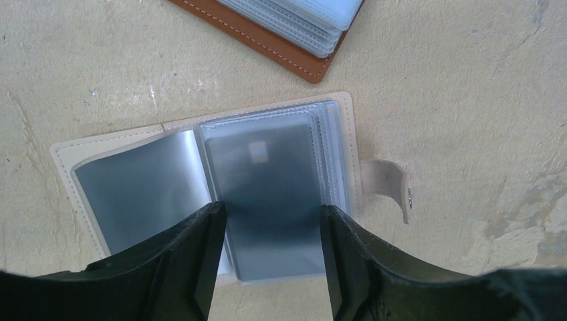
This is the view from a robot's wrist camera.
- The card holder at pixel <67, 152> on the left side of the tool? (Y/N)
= Y
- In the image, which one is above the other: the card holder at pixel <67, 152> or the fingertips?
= the card holder at pixel <67, 152>
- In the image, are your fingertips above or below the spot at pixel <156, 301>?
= above
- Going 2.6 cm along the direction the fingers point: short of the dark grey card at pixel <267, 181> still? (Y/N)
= N
